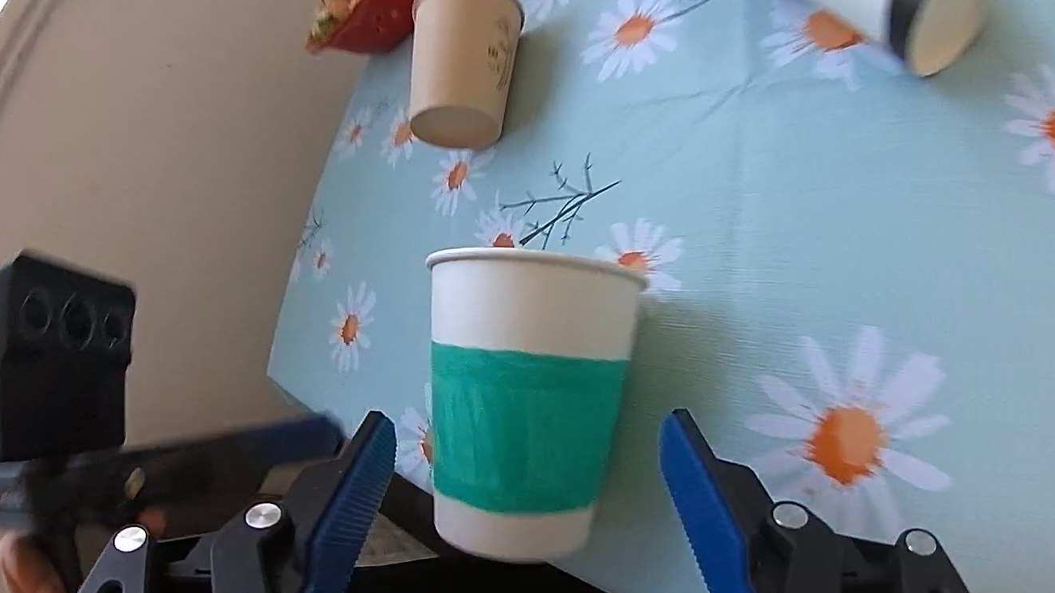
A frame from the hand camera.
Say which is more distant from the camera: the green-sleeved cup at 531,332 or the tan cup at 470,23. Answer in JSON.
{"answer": "tan cup"}

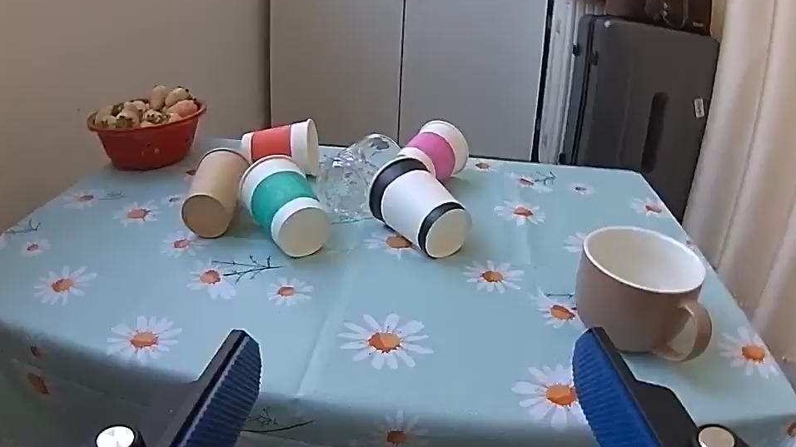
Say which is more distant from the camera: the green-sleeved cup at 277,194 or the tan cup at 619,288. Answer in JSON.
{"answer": "green-sleeved cup"}

